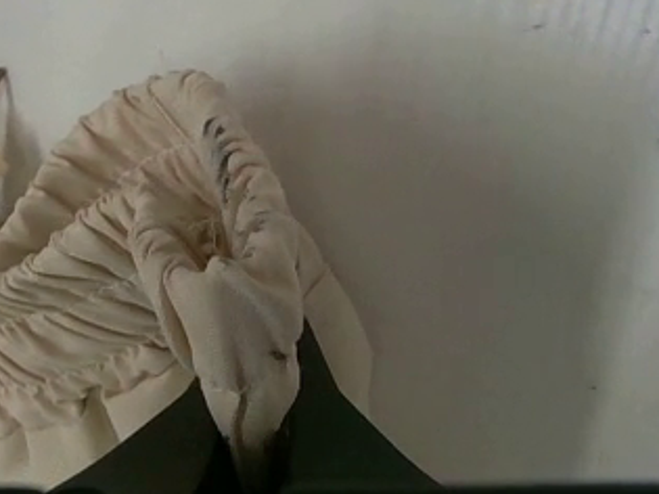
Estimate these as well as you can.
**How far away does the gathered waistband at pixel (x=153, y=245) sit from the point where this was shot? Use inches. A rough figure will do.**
Approximately 5 inches.

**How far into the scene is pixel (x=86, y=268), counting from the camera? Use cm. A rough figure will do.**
Approximately 16 centimetres.

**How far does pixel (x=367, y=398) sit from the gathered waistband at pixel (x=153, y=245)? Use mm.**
Approximately 70 millimetres.

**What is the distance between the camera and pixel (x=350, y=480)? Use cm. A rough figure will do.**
Approximately 8 centimetres.

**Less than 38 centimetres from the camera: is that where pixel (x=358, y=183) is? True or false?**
True.

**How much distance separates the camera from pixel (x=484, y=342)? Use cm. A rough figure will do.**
Approximately 16 centimetres.

